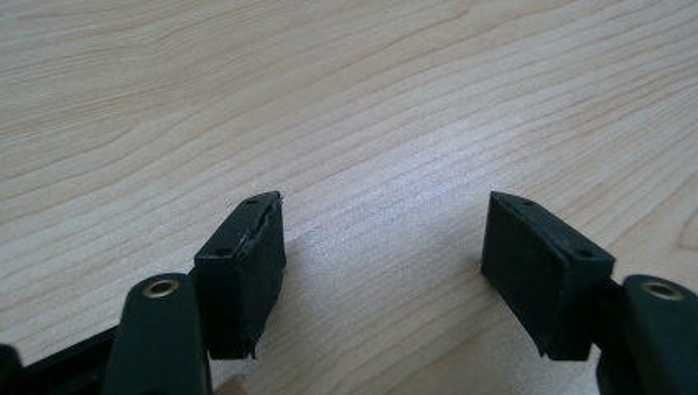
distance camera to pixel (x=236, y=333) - 6.9 cm.
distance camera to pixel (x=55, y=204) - 11.7 cm.
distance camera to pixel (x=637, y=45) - 15.8 cm.
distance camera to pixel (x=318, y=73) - 14.9 cm.
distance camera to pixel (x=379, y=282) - 10.4 cm.
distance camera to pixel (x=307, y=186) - 12.1 cm.
